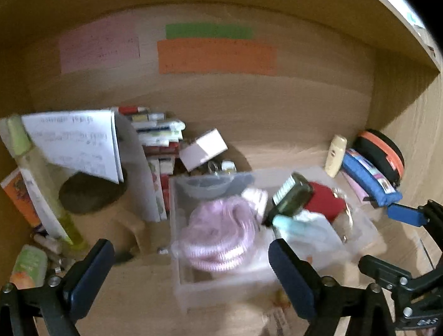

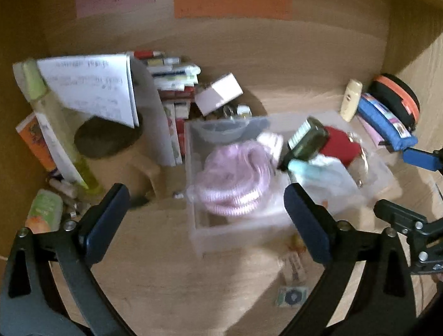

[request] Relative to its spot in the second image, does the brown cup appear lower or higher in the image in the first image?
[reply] lower
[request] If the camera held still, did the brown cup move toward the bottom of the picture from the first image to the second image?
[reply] no
